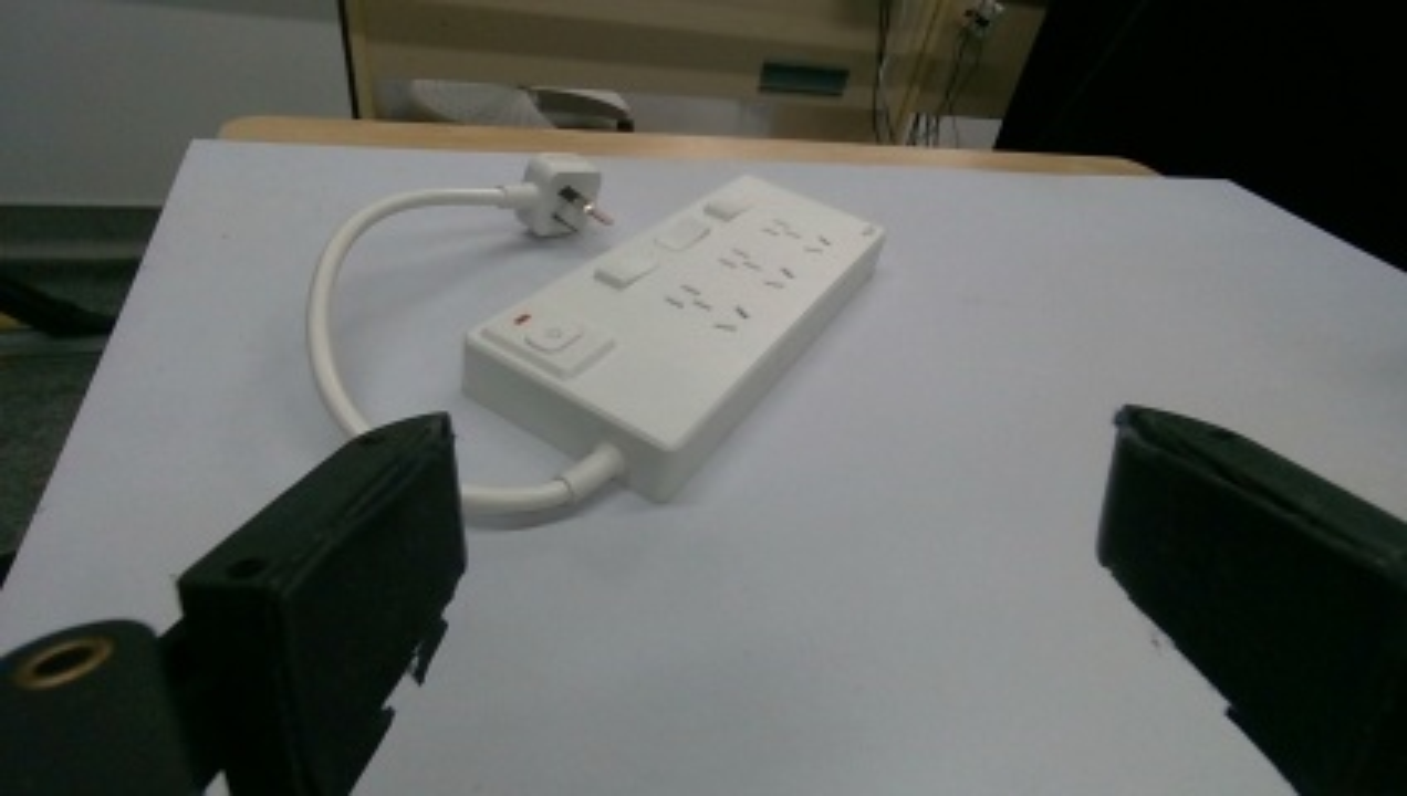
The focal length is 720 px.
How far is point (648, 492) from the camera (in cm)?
23.3
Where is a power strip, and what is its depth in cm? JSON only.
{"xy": [632, 359], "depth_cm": 25.0}
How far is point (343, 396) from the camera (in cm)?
21.9
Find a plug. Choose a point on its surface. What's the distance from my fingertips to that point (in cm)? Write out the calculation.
Where the fingertips would meet: pixel (765, 446), depth ≈ 11.4 cm
Plug: pixel (565, 174), depth ≈ 33.0 cm
Ahead = object depth - fingertip depth = 33.0 - 11.4 = 21.6 cm
Right of the fingertips ≈ -7.3 cm
Down from the fingertips ≈ -11.1 cm
Total distance = sqrt(ahead^2 + right^2 + down^2) = sqrt(21.6^2 + (-7.3)^2 + (-11.1)^2) = 25.4 cm
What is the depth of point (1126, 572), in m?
0.09
